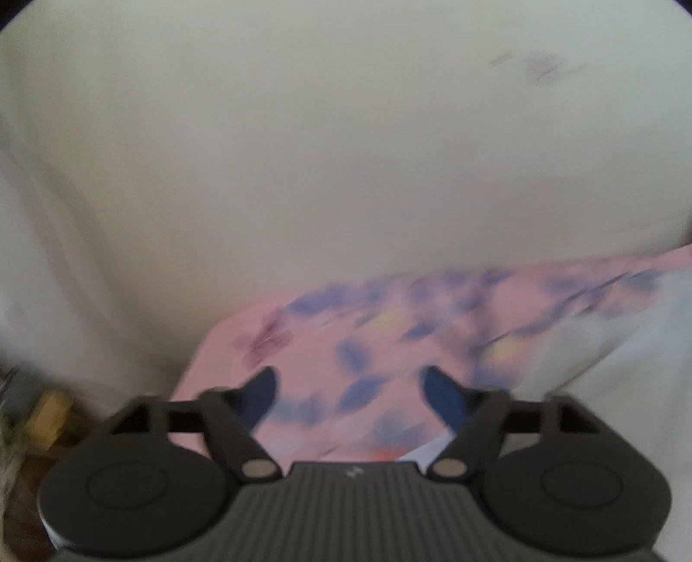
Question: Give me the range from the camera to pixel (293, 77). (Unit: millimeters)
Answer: around 210 mm

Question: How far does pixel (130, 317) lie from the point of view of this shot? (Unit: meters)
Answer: around 0.381 m

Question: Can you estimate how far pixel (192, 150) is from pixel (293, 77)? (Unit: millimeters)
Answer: around 117 mm

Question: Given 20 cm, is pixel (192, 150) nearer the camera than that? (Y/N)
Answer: N

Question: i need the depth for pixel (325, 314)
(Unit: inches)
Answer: around 12.9 in

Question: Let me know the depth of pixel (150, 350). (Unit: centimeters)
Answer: around 40.7 cm

